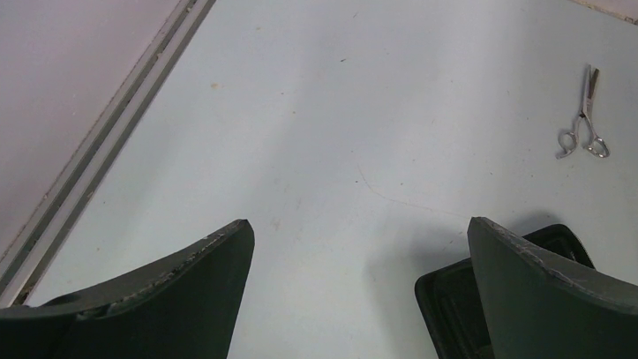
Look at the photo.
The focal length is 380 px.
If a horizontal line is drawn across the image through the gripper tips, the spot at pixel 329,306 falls below it.
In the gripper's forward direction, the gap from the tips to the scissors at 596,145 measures 25.8cm.
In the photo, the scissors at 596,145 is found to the right of the gripper.
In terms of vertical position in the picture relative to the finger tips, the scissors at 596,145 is further up.
